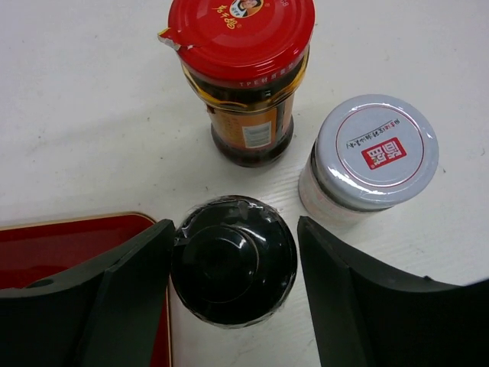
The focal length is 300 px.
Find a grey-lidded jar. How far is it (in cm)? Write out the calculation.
Position in the image: (372, 160)
Endpoints: (342, 103), (385, 208)
Apparent size = √((385 − 342)² + (208 − 103)²) = 113 px
Actual size ≈ 5.9 cm
Depth = focal length × actual size / apparent size = 300 × 5.9 / 113 = 15.7 cm
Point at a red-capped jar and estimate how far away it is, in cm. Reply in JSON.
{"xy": [241, 49], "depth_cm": 12.6}
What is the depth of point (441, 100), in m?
0.259
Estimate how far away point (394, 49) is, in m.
0.274
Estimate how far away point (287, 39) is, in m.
0.126
